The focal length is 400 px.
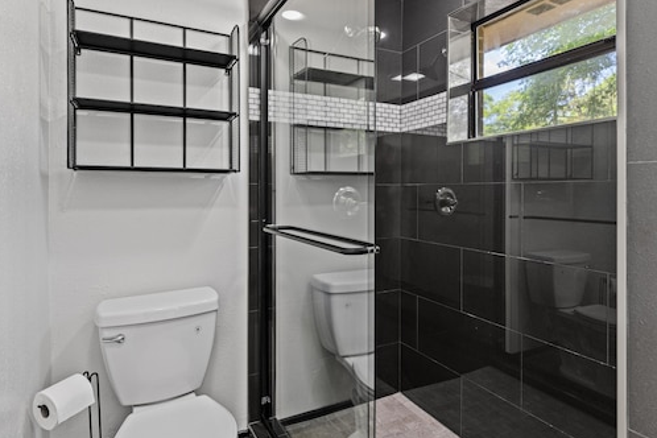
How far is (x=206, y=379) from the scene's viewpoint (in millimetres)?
1846

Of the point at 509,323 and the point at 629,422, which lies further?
the point at 509,323

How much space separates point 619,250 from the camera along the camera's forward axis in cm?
67

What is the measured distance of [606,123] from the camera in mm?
1357

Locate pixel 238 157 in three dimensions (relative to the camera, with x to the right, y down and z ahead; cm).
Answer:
(-41, -28, 180)

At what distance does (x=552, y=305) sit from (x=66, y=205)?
193 centimetres

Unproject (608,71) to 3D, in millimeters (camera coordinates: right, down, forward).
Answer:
(953, -503, 1366)

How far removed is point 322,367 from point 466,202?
1.06 m

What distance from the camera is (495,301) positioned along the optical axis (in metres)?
1.84

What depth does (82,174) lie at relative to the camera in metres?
1.58

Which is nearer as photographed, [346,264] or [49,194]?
[346,264]

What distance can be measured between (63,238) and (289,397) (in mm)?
1111

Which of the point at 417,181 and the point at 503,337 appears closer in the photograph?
the point at 503,337

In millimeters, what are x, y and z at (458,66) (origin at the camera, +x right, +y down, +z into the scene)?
(656, -773, 2011)

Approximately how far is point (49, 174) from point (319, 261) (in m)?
1.10

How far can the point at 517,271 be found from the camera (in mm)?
1729

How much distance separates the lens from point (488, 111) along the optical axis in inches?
74.2

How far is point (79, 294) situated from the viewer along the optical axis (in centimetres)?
161

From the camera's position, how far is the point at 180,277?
1777 mm

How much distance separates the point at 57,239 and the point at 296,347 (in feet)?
3.37

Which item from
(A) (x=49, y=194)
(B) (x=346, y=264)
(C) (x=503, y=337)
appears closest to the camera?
(B) (x=346, y=264)

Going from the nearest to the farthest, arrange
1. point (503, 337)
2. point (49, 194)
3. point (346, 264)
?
point (346, 264)
point (49, 194)
point (503, 337)

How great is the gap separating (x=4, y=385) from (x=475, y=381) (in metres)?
1.78
